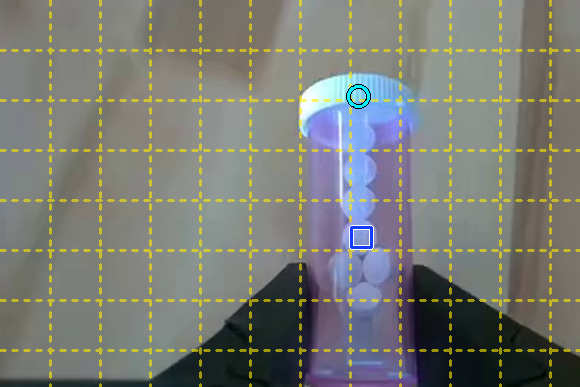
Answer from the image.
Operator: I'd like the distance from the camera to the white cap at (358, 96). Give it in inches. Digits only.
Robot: 4
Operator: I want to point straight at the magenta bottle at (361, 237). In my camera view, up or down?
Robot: up
